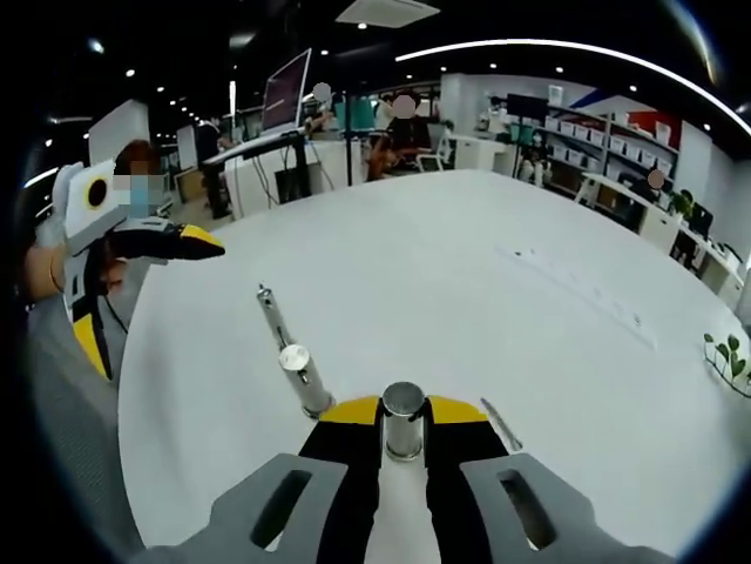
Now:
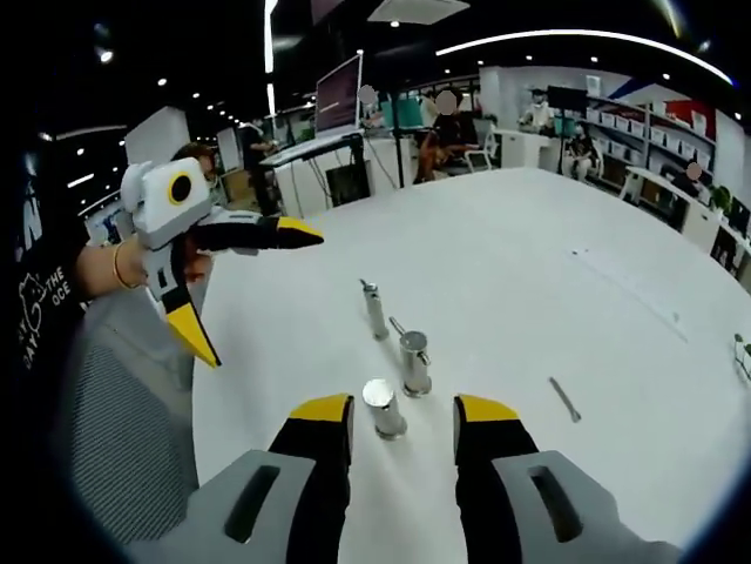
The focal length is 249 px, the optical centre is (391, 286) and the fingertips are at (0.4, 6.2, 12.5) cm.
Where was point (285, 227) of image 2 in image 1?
[187, 235]
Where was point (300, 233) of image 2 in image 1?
[201, 242]
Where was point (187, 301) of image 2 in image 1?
[89, 311]
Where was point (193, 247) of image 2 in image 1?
[111, 253]
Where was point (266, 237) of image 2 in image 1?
[173, 246]
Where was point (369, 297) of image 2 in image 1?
[263, 304]
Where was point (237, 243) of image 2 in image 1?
[148, 252]
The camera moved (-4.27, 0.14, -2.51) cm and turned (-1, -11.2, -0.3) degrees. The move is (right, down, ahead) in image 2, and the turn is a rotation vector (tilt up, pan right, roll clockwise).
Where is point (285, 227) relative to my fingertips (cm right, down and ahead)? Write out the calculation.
Match in image 1: (187, 235)
Lens distortion: too large to triangulate
Depth ≈ 21.1 cm
Right of the camera ≈ -9.8 cm
Down from the camera ≈ -5.5 cm
From the fingertips = (right, down, depth) - fingertips = (-9.8, -5.5, 21.1) - (0.4, 6.2, 12.5) = (-10.2, -11.7, 8.6) cm
If I closed now, would that point be between the fingertips? no
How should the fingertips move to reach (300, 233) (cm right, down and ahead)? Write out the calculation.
Match in image 1: (201, 242)
Lens distortion: too large to triangulate
Depth ≈ 21.6 cm
Right of the camera ≈ -8.3 cm
Down from the camera ≈ -4.9 cm
From the fingertips = (right, down, depth) - fingertips = (-8.3, -4.9, 21.6) - (0.4, 6.2, 12.5) = (-8.7, -11.1, 9.1) cm
If I closed now, would that point be between the fingertips? no
